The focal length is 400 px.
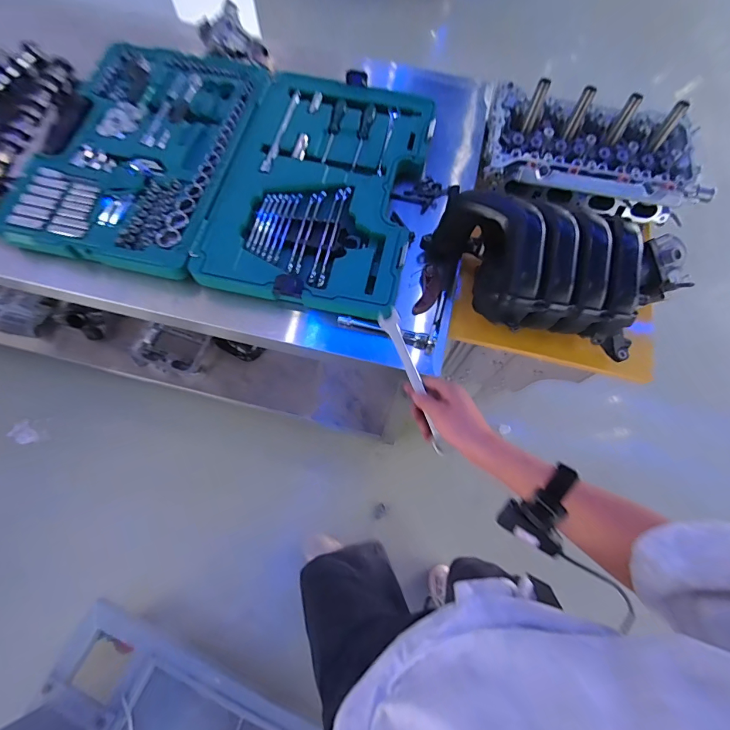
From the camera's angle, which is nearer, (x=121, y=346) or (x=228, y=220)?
(x=228, y=220)

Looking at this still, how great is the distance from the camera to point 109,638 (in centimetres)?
107.6

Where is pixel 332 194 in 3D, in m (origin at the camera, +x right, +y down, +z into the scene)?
(-0.064, -0.335, 0.792)

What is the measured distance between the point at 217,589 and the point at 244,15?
239.9cm

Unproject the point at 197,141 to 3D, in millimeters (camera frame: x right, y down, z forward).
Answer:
(-338, -452, 816)

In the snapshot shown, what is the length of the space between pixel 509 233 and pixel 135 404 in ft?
5.354

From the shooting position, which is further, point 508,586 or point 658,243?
point 658,243

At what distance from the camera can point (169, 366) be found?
4.418 feet

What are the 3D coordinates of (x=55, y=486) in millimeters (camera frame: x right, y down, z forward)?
(-1162, 455, 1517)

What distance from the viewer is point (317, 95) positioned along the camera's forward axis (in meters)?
0.884

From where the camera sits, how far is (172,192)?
30.75 inches

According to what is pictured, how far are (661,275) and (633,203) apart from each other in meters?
0.202

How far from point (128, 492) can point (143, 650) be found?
757 millimetres

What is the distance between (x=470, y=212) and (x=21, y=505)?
5.803 feet

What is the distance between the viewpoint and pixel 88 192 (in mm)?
769

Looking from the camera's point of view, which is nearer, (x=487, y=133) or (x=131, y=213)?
(x=131, y=213)

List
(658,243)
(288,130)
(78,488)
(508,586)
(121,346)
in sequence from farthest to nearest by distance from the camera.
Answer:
(78,488), (121,346), (288,130), (658,243), (508,586)

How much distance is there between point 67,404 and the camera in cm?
154.2

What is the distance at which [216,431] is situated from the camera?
1848 mm

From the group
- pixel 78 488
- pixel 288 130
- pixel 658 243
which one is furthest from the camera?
pixel 78 488

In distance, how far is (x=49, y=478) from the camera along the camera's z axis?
4.946 feet

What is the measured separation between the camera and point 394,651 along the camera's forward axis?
19.08 inches

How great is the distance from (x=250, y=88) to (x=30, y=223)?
1.678 ft
